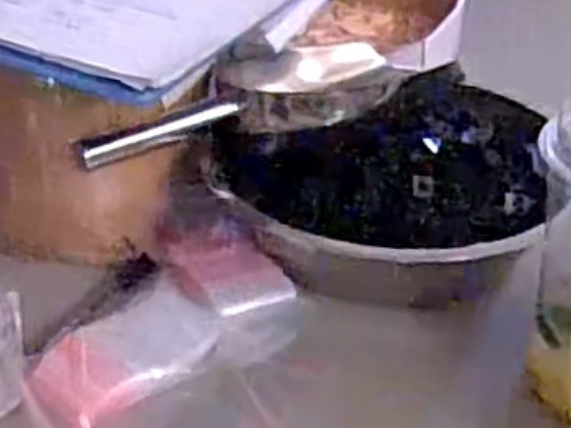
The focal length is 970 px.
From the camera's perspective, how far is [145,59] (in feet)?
1.71

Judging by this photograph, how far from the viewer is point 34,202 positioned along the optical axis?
605 mm

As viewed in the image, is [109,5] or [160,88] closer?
[160,88]

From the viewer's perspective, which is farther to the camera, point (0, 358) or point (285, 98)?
point (285, 98)

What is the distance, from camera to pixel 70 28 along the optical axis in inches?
21.45

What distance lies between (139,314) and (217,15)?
190 millimetres

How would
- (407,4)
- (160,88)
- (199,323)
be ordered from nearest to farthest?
(160,88) → (199,323) → (407,4)

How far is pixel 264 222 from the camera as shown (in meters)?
0.63

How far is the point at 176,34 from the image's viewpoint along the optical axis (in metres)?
0.56

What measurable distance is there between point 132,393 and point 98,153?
0.14 metres

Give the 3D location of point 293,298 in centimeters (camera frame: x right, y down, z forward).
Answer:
(0.5, 5.1, 59.2)

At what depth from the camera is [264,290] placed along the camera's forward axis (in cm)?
59.5

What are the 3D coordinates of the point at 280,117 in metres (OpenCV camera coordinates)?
(-0.003, -0.062, 0.627)

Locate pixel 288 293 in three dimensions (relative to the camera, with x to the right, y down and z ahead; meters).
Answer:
(0.002, 0.048, 0.593)

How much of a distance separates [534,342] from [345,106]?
19.1cm

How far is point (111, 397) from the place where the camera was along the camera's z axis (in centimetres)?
52.2

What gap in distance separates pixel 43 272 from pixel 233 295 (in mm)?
126

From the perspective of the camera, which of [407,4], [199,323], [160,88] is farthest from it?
[407,4]

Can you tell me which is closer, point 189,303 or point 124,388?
point 124,388

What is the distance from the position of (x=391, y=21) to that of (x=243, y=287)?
39.0cm

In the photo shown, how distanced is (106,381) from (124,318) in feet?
0.17

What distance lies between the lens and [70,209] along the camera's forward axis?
61.2 centimetres

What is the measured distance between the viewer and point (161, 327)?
56.5 centimetres
